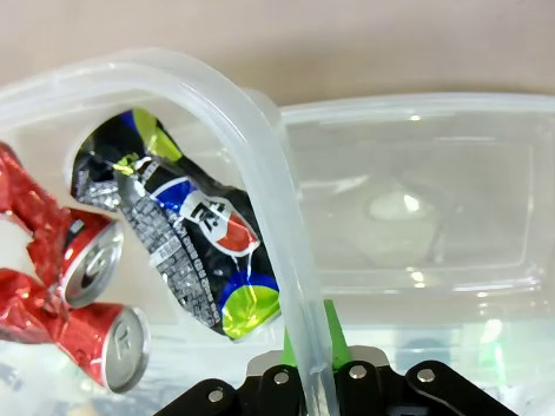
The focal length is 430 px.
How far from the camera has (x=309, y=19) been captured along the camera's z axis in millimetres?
304

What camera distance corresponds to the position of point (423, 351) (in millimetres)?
392

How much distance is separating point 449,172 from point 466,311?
138 millimetres

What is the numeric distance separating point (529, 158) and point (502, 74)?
0.071 m

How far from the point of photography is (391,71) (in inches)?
11.98

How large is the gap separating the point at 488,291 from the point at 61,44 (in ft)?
1.526

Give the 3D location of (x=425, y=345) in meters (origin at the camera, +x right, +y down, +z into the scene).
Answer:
(0.145, 0.135, 0.389)

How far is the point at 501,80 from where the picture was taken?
0.285 m

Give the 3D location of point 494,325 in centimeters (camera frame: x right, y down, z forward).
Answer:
(20.8, 11.2, 36.3)

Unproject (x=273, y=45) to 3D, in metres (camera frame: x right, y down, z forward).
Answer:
(-0.004, -0.127, 0.318)

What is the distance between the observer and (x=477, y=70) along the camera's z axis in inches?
11.28

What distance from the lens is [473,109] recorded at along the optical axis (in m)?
0.299

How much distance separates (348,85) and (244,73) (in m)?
0.083

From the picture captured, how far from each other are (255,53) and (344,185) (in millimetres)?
129

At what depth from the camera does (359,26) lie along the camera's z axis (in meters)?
0.297

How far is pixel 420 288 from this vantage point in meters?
0.367

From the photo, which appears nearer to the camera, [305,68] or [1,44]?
[305,68]

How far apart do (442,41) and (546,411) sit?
39.4 cm

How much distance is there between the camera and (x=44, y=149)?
388 mm

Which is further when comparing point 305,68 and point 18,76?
point 18,76

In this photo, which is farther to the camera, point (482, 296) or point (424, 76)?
point (482, 296)
